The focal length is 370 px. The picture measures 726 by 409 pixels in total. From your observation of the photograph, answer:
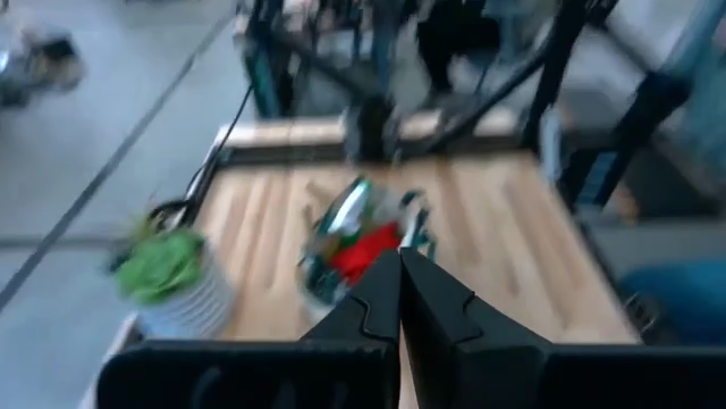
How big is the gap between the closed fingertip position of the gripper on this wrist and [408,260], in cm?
1.6

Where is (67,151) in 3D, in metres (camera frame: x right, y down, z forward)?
(-2.042, -0.386, 2.487)

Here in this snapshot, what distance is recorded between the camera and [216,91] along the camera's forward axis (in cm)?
299.6

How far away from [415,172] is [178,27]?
4.394 m

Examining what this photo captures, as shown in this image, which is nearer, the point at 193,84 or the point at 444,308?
the point at 444,308

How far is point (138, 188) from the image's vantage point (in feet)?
7.138

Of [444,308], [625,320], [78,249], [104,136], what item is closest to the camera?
[444,308]

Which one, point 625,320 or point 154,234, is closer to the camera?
point 154,234

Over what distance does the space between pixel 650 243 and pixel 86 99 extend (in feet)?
12.886

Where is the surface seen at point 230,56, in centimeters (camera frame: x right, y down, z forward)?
(-129.1, -145.4, 350.1)

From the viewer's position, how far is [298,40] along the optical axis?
27.21 inches

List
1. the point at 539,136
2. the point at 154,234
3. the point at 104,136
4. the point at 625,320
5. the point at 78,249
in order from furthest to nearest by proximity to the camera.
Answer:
the point at 104,136 > the point at 78,249 > the point at 539,136 > the point at 625,320 > the point at 154,234

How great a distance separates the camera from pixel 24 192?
2189mm

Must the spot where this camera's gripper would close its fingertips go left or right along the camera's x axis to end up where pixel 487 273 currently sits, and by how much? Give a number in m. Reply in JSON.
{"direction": "right", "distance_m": 0.193}

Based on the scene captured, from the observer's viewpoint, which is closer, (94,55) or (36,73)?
(36,73)

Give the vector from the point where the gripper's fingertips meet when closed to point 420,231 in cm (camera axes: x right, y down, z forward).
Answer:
(6.6, 1.3, 39.9)

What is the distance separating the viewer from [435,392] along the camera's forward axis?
7.1 centimetres

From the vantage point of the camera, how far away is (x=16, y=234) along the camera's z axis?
193.7 centimetres

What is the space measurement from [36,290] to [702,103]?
3870 mm

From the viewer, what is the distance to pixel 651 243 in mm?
1468

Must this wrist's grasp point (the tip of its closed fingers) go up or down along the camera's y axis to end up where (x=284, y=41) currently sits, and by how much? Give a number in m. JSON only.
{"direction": "up", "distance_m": 0.331}

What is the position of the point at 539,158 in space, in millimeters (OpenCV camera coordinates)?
(391, -111, 821)

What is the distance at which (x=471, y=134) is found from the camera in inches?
34.72

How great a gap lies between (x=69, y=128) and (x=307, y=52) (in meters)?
2.894

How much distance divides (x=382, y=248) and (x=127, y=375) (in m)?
0.469

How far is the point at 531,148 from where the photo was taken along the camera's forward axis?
0.842 metres

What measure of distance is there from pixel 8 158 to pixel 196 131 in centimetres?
123.8
